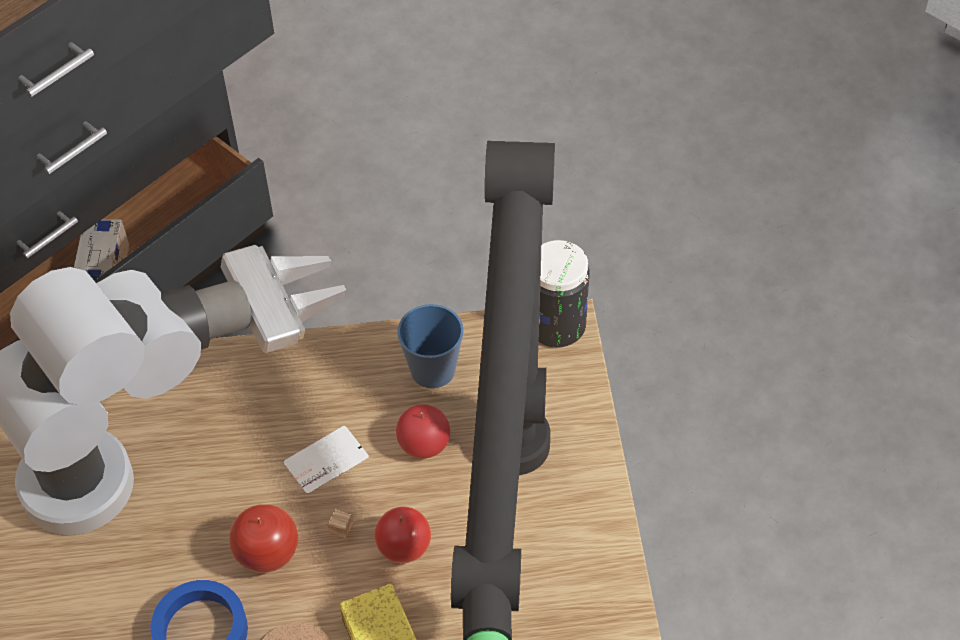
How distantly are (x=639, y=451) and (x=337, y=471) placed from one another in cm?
84.6

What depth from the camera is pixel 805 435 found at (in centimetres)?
261.6

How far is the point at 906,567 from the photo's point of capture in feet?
8.109

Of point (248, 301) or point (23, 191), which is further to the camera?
point (23, 191)

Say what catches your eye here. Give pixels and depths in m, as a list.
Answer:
- cup (431, 340): 1.953 m
- card (326, 459): 1.881 m

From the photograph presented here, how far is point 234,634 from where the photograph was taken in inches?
67.93

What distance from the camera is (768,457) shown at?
102.04 inches

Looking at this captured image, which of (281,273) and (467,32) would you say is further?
(467,32)

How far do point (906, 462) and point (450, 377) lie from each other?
982 mm

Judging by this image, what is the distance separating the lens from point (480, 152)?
2992mm

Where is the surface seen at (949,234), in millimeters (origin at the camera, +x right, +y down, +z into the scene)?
(836, -152, 2860)

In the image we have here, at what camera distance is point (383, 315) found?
2.772 m

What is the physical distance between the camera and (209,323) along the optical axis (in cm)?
181.5

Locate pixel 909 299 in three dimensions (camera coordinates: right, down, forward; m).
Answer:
(0.742, -0.035, 2.776)

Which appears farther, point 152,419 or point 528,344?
point 152,419

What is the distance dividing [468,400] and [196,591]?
396mm

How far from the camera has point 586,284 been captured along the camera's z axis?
189.6cm

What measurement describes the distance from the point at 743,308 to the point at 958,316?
14.42 inches
